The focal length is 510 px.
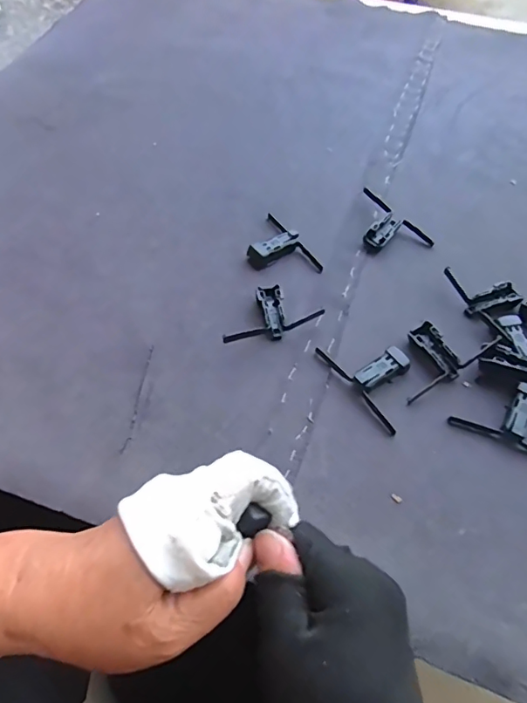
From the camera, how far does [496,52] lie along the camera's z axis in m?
0.719

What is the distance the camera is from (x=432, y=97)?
2.090 ft

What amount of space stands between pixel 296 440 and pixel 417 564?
0.351 ft

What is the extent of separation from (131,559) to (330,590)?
8.7 centimetres

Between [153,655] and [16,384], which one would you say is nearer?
[153,655]

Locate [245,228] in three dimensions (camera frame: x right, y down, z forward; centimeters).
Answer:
(-1.7, -11.7, 48.0)

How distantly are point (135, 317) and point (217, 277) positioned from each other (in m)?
0.079

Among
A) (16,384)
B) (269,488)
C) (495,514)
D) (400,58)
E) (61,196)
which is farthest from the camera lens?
(400,58)

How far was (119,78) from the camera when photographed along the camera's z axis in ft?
2.094

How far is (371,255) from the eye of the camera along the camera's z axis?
1.513ft

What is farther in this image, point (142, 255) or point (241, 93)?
point (241, 93)

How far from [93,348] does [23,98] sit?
0.384 meters

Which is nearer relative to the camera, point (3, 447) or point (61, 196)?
point (3, 447)

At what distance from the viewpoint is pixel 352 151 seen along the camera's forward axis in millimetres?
558

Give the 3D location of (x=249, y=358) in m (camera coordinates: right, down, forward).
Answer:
(-0.011, 0.005, 0.391)

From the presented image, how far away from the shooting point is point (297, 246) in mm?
461

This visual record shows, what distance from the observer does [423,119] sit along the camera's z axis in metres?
0.605

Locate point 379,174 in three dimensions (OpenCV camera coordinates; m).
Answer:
(0.123, -0.188, 0.535)

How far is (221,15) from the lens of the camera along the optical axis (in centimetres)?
74.8

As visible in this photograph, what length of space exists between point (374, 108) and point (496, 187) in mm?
186

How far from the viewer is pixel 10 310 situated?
0.411 m

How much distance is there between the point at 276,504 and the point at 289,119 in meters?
0.493

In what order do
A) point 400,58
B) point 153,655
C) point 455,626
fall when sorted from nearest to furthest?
1. point 153,655
2. point 455,626
3. point 400,58
